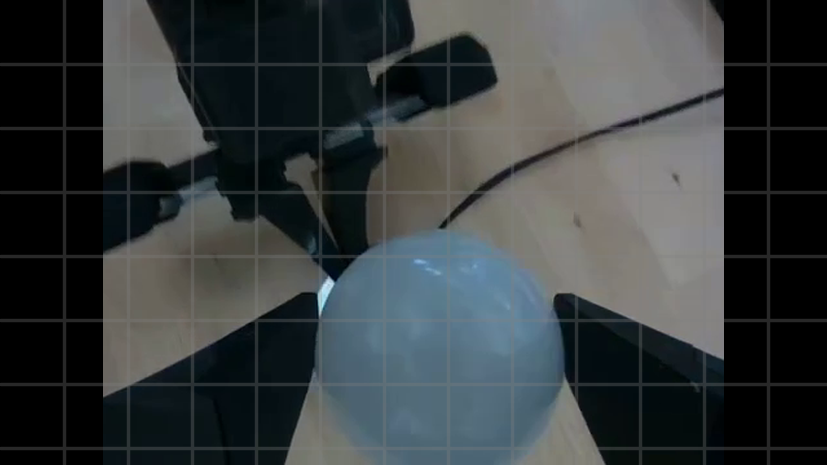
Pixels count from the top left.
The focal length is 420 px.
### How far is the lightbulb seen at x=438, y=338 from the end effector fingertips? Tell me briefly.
The straight-line distance between the gripper tips and the lightbulb seen at x=438, y=338 is 2 cm.

